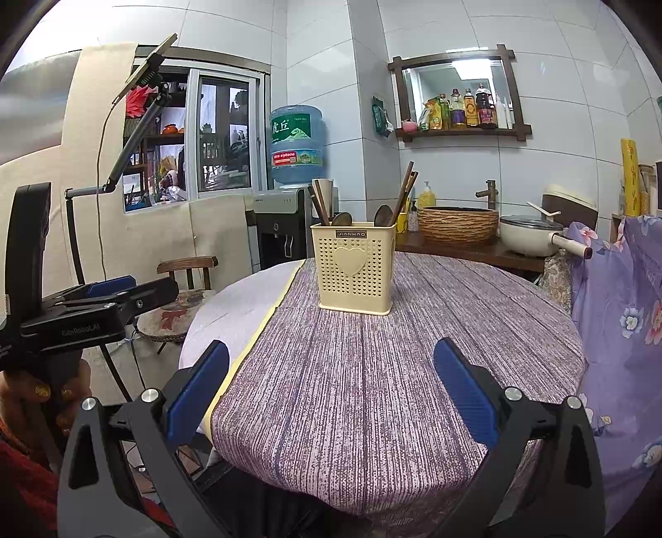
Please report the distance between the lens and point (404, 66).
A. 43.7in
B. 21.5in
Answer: A.
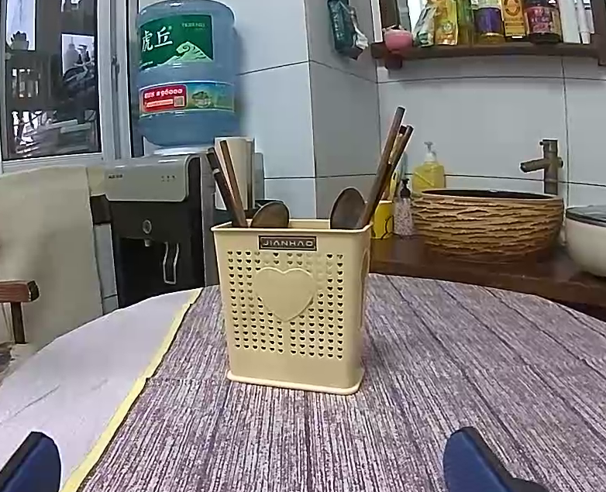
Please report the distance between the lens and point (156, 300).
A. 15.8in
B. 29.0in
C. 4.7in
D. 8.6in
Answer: B.
